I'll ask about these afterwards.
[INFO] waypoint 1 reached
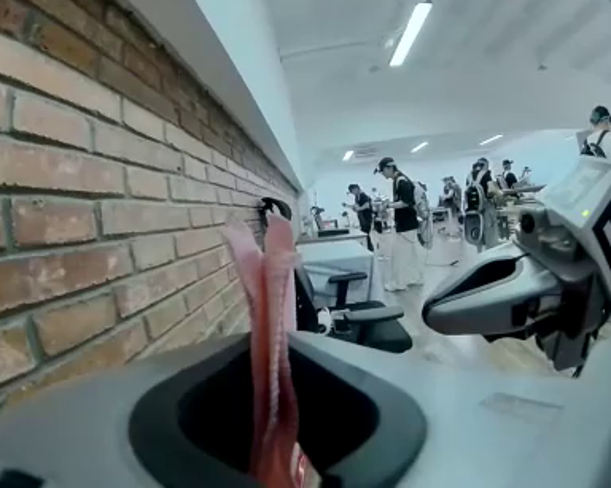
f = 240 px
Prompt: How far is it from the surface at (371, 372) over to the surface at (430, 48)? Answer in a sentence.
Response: My estimate is 4.19 m.

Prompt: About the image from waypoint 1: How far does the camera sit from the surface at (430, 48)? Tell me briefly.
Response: Depth: 2.66 m.

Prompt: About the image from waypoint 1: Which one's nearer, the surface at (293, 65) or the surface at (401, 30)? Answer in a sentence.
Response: That's the surface at (401, 30).

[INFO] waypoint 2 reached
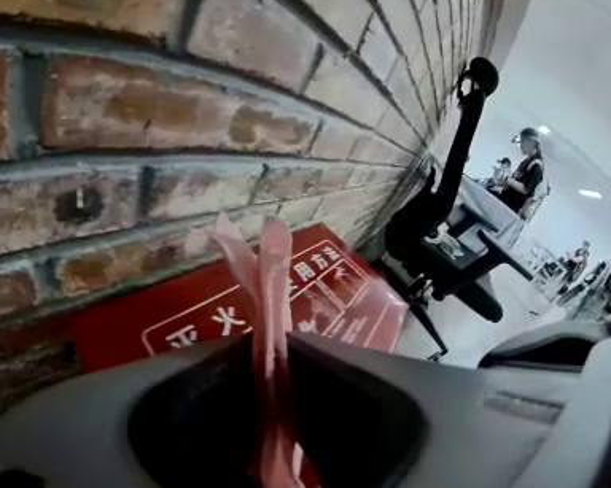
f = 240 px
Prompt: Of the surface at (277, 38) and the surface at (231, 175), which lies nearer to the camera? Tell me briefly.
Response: The surface at (277, 38), I think.

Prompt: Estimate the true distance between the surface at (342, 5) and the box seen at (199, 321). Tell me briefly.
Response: approx 0.28 m

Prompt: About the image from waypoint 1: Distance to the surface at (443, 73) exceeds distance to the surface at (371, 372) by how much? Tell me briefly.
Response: Roughly 3.04 m farther from the camera.

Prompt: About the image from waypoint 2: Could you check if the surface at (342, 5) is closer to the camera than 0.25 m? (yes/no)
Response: yes

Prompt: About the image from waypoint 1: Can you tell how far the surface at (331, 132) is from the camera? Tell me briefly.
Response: 3.66 m or so.

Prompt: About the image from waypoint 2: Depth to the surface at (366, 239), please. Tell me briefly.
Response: 1.47 m or so.

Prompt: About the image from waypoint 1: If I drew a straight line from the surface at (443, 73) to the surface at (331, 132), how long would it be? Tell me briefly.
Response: Around 2.07 m, point to point.

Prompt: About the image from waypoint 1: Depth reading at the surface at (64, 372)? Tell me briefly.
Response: Maybe 0.17 m.

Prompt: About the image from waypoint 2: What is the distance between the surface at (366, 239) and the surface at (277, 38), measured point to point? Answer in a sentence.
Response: I get 1.40 m.

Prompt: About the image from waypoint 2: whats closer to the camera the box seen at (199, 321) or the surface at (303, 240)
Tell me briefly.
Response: the box seen at (199, 321)

